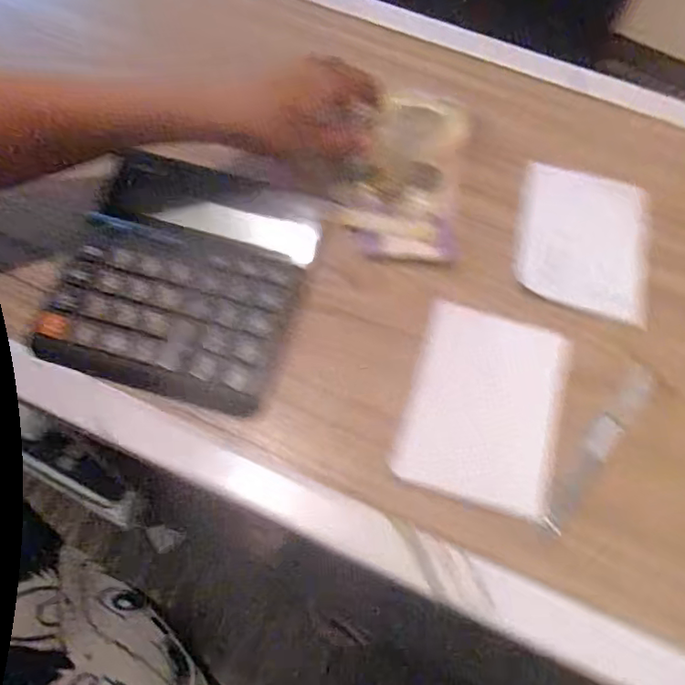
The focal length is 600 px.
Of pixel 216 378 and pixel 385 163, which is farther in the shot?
pixel 385 163

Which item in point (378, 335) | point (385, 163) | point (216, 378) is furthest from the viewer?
point (385, 163)

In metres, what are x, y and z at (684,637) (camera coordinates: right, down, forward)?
(0.188, 0.162, 0.331)

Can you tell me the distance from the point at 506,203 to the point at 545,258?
0.06 m

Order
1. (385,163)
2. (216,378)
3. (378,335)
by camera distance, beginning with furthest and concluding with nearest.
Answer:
(385,163) > (378,335) > (216,378)

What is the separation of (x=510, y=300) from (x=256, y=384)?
182 millimetres

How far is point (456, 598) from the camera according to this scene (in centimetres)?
32.7

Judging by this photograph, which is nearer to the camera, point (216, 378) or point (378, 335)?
point (216, 378)

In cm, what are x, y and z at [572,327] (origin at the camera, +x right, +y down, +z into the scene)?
(15.4, -1.0, 40.4)

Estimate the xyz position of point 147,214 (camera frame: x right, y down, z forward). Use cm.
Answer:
(-13.2, -8.7, 40.7)

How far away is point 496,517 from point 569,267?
7.36 inches

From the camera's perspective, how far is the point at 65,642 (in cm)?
30.9

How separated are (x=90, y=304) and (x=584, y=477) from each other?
31.9 cm

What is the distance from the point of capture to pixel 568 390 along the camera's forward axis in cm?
37.8

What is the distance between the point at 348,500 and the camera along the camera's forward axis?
350mm

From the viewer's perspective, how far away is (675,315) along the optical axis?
1.357 feet

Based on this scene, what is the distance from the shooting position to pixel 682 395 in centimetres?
38.2

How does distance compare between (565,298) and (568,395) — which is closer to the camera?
(568,395)

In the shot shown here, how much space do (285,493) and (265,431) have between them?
39mm

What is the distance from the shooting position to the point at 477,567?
1.092 feet

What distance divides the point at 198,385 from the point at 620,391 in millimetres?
263

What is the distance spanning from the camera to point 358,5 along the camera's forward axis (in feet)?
1.77

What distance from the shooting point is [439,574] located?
0.33 metres
